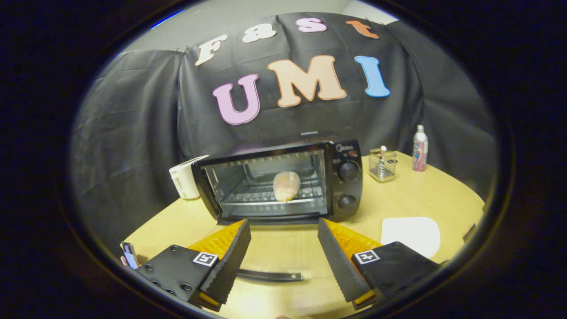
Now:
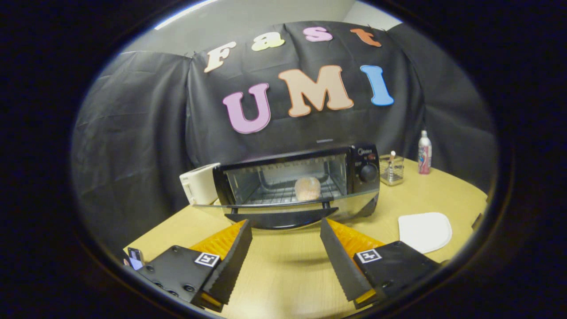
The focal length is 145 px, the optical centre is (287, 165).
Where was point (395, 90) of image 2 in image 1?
[392, 82]
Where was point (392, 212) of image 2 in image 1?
[378, 212]
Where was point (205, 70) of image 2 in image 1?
[196, 63]
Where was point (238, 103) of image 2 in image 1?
[227, 94]
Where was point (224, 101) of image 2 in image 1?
[214, 93]
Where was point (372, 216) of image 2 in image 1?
[356, 216]
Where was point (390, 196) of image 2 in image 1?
[379, 194]
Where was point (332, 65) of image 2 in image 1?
[325, 55]
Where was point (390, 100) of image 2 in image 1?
[386, 92]
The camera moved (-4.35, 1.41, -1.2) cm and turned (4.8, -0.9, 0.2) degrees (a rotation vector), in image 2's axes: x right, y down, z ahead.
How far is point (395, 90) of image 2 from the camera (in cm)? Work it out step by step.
Match in image 1: (392, 82)
Lens distortion: too large to triangulate
Depth ≈ 55.2 cm
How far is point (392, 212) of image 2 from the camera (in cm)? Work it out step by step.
Match in image 1: (378, 212)
Lens distortion: too large to triangulate
Depth ≈ 28.2 cm
